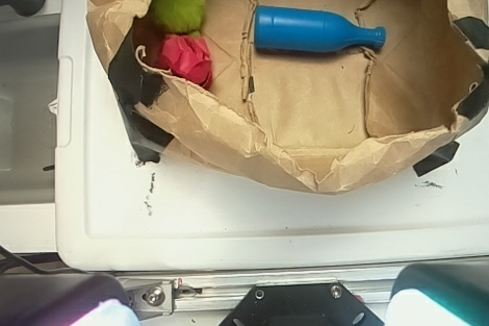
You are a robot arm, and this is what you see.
[INFO] the blue bottle tip-to-tip length: 11 centimetres
[INFO] the blue bottle aperture needed: 3 centimetres
[INFO] estimated depth of the brown paper bag: 29 centimetres
